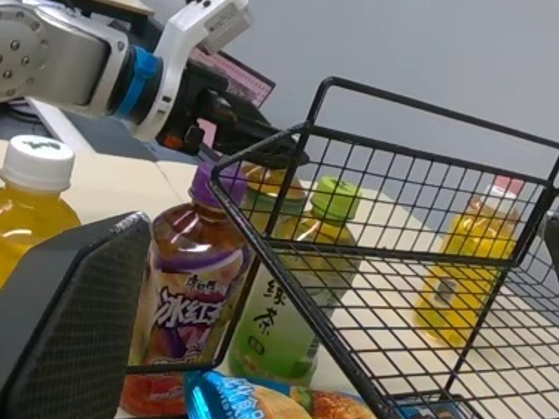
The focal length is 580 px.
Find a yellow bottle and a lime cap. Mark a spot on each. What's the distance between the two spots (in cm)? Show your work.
Yellow bottle: pixel (0, 222), depth ≈ 25.9 cm
Lime cap: pixel (335, 199), depth ≈ 36.3 cm
Gap across the image ≈ 15.5 cm
Depth gap = 36.3 - 25.9 = 10.4 cm
Straight-line distance = √(gap across the image² + depth gap²) = √(15.5² + 10.4²) = 18.7 cm
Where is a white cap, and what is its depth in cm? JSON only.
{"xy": [37, 165], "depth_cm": 25.8}
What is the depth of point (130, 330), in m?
0.09
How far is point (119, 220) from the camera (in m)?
0.09
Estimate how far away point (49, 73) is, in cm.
33.6
